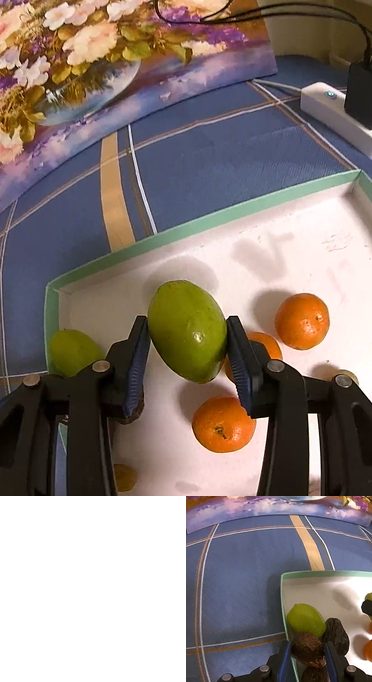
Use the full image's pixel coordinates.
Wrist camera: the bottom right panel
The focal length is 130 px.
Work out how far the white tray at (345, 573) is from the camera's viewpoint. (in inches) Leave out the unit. 7
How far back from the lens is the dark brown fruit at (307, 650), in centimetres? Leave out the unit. 11
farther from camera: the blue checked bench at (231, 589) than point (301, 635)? yes
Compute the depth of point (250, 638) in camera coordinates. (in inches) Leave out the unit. 6
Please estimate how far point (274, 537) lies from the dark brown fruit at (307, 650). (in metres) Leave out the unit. 0.22
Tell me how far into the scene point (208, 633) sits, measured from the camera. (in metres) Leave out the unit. 0.15
